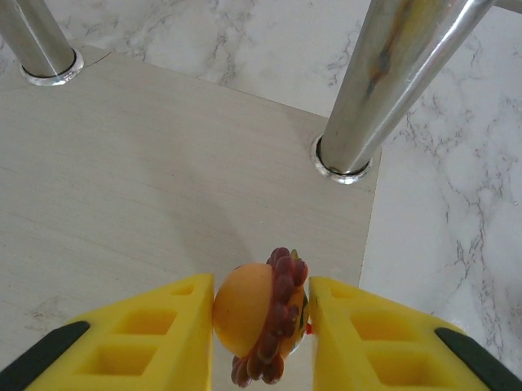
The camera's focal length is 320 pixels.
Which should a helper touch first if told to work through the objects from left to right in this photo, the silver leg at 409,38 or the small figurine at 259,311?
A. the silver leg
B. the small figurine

B

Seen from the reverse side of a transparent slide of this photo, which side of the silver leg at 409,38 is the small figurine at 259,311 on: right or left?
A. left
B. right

B

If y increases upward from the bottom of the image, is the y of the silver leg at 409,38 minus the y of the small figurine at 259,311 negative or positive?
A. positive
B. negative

A

